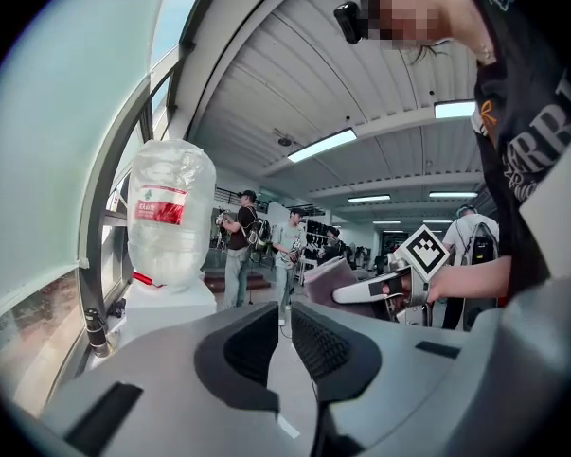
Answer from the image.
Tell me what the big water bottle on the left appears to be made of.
It appears to be made of clear plastic.
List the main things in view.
Gripper fingers, large bottle, window, people, ceiling lights, black-and-white square marker
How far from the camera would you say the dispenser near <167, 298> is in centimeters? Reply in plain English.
The camera is 32 centimetres from the dispenser near <167, 298>.
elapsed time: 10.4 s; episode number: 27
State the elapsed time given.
The elapsed time is 10.4 s.
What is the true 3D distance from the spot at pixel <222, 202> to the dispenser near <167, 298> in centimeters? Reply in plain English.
That's roughly 399 centimetres.
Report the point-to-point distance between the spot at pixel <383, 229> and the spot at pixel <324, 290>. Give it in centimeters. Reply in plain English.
My estimate is 552 centimetres.
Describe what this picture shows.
A wide-angle view past dark gripper fingers shows a large bottle by a window and several people standing in a big room with strip lights on the ceiling.
